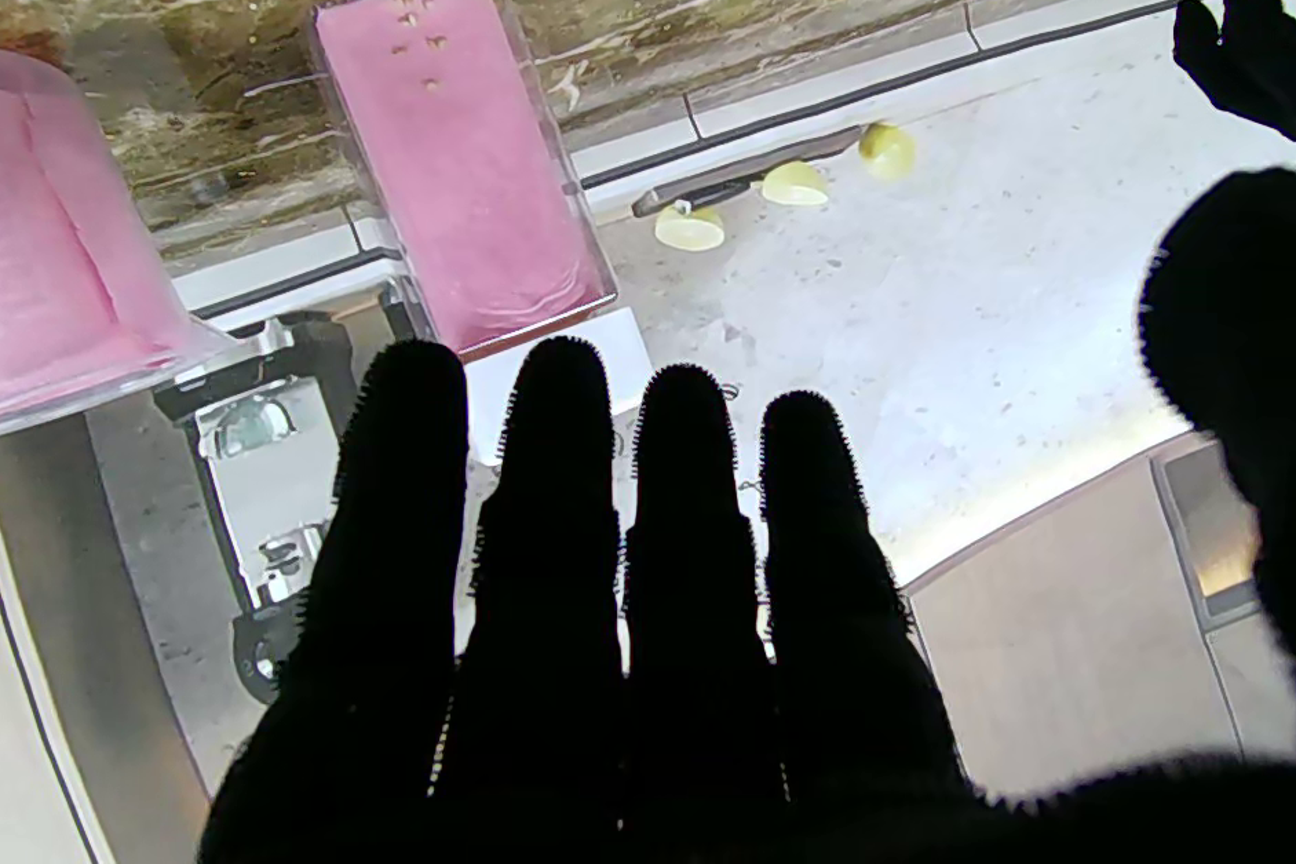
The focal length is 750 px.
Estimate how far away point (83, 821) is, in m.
0.42
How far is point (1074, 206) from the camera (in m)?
0.56
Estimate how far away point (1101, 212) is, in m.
0.56
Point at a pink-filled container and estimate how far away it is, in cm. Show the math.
Location: (423, 53)
Opposite edges: (376, 191), (554, 124)
Span in pixels = √((554 - 376)² + (191 - 124)²) = 190 px
Actual span ≈ 5.4 cm
Distance from the camera = focal length · actual span / span in pixels = 750 · 5.4 / 190 = 21.3 cm
